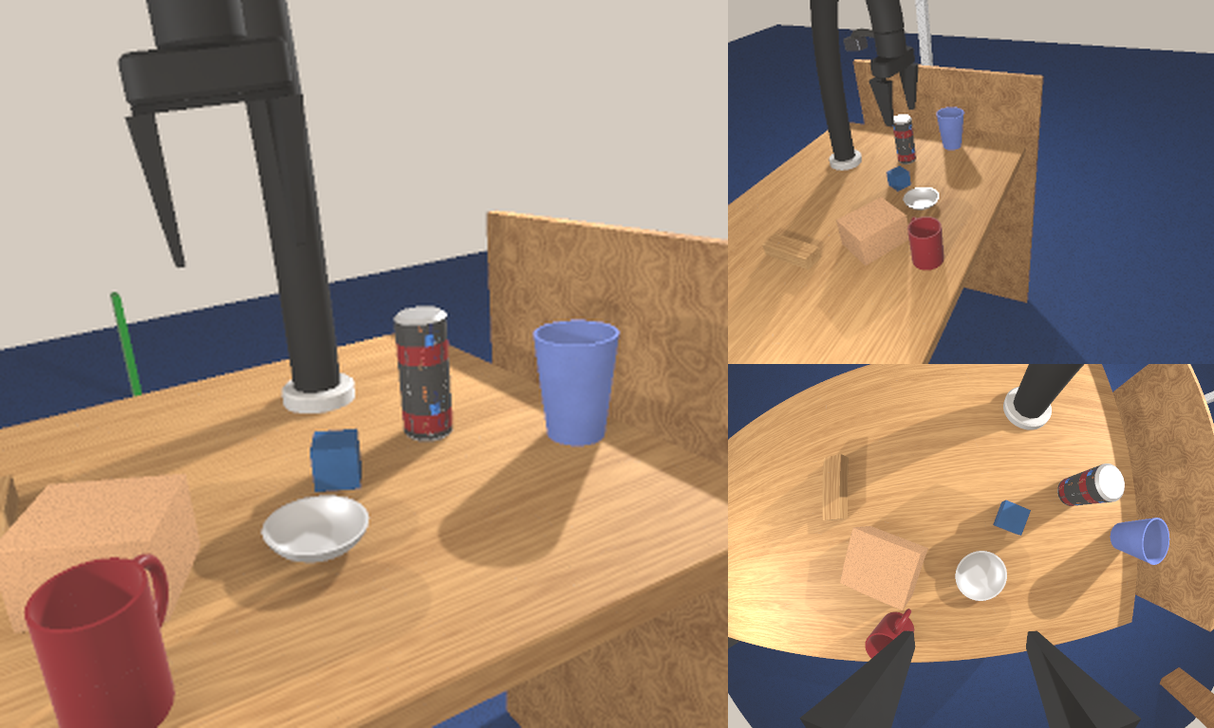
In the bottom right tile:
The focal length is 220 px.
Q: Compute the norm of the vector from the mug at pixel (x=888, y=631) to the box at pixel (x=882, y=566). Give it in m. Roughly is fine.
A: Around 0.11m
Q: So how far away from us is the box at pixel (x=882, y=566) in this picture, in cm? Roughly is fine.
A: Around 31cm
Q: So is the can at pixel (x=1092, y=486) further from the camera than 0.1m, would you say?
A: Yep
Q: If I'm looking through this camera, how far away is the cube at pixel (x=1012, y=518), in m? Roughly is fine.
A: Around 0.33m
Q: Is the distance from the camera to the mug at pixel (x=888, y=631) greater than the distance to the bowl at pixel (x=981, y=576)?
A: Nope
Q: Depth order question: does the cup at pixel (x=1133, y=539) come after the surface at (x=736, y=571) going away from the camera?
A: Nope
